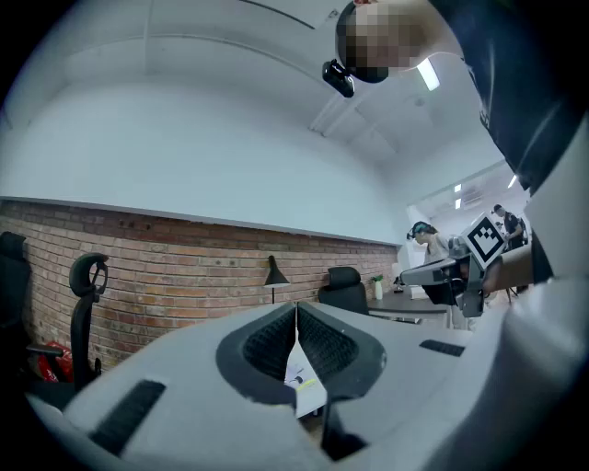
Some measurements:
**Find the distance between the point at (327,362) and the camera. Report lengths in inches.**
Approx. 2.6 in.

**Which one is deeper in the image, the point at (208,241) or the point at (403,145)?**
The point at (403,145).

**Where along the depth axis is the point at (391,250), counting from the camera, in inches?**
Approx. 79.1 in.

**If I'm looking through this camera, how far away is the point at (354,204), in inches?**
Approx. 57.2 in.

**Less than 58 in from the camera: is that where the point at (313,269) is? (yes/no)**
Yes.

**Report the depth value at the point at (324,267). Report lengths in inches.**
Approx. 46.3 in.

